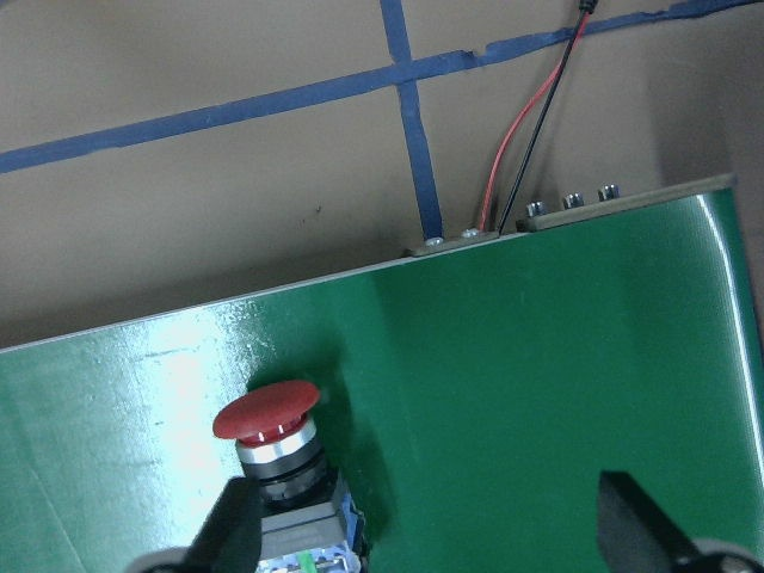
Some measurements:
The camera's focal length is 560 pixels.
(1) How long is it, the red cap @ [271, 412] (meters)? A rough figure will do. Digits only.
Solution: 0.04
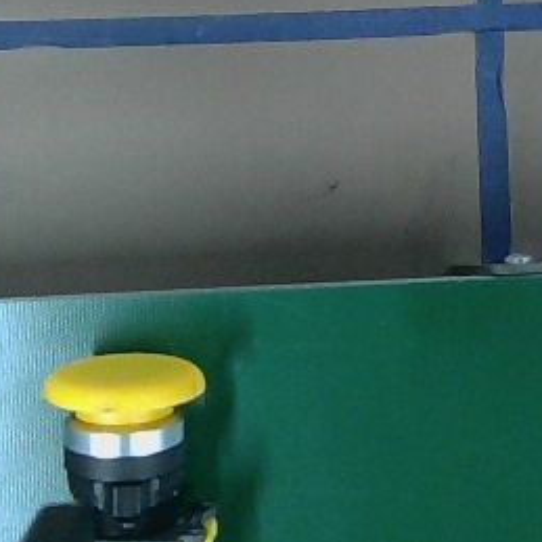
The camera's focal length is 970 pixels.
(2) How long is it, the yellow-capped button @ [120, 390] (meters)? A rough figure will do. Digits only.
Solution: 0.04
